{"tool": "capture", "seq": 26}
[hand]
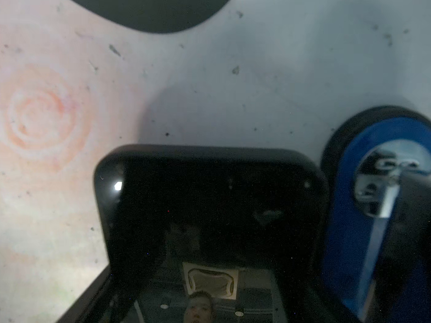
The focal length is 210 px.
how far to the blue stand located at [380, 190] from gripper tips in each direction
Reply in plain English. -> Seen from the gripper's frame, the fingertips reach the blue stand located at [380, 190] by moving 6.6 cm to the right, 4.0 cm up and 0.1 cm back.
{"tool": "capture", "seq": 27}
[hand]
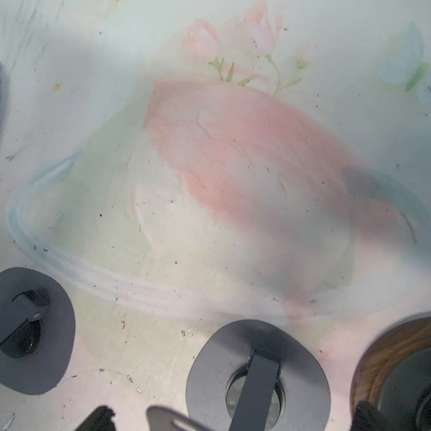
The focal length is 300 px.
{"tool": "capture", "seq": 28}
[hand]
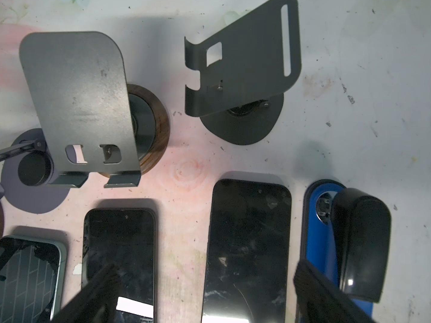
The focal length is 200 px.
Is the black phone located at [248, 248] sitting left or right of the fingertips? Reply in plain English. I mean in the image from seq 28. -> Horizontally, the black phone located at [248, 248] is offset from the gripper to the right.
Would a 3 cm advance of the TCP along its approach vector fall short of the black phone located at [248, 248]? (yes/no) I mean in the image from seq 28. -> Yes.
